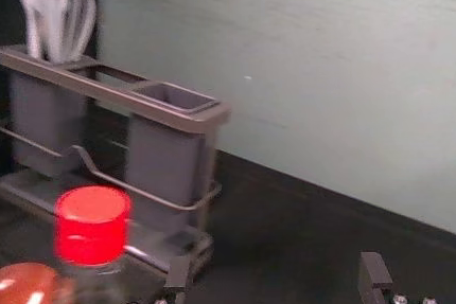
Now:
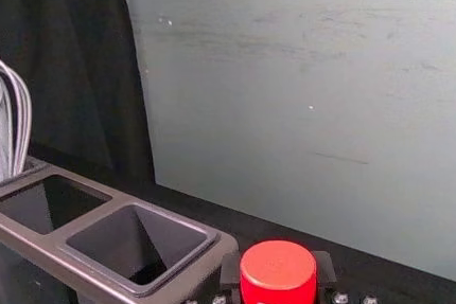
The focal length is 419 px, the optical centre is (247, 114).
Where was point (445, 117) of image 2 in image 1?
[349, 97]
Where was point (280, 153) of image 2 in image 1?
hidden
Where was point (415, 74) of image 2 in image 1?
[331, 62]
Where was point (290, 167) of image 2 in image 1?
[221, 127]
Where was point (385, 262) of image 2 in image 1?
[296, 179]
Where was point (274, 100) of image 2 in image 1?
[217, 68]
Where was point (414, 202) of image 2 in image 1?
[316, 163]
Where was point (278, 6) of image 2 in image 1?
out of view
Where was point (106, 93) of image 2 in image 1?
hidden
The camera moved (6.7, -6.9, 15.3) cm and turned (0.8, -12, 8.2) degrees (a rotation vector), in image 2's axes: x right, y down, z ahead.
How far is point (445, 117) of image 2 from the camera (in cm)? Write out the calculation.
Same point in image 1: (349, 97)
Lens distortion: small
Corrected for the turn = (349, 97) rotated by (-0.8, 12, -8.2) degrees = (445, 80)
Parallax in y = 80 - 117 = -37 px
Pixels from centre = 80 - 114 = -34 px
Depth = (focal length · move down - pixels from centre · move ahead) / parallax = (419 · (-6.9) - (-34) · 15.3) / (-37) = (-2891.1 - (-520.2)) / (-37) = -2370.9 / (-37) = 64.1 cm
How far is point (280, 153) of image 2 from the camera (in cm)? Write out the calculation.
Same point in image 1: hidden, so can't triangulate
Depth ≈ 83.5 cm
